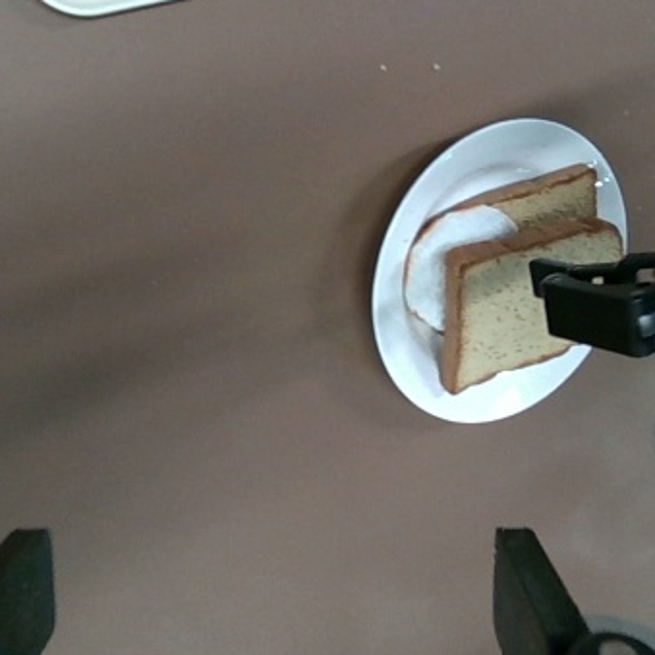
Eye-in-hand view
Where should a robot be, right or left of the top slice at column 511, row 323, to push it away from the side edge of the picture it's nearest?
right
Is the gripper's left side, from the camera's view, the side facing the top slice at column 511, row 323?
no
